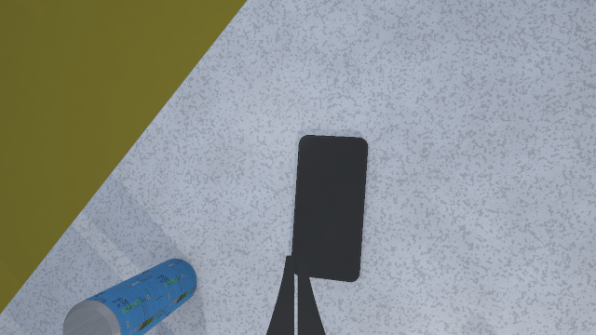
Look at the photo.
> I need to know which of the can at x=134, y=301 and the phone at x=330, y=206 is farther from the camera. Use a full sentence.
Between the can at x=134, y=301 and the phone at x=330, y=206, the greater distance from the camera belongs to the phone.
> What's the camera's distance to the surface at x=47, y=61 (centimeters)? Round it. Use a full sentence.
The surface at x=47, y=61 has a depth from the camera of 119 cm.
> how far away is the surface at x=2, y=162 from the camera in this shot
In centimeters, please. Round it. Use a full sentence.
Seen from the camera, the surface at x=2, y=162 lies at a depth of 122 cm.
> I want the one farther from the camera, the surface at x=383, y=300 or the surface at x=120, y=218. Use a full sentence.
Checking the surface at x=383, y=300 against the surface at x=120, y=218, the farther from the camera turns out to be the surface at x=120, y=218.
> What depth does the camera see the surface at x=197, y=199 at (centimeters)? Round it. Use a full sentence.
The estimated depth of the surface at x=197, y=199 from the camera is 38 cm.
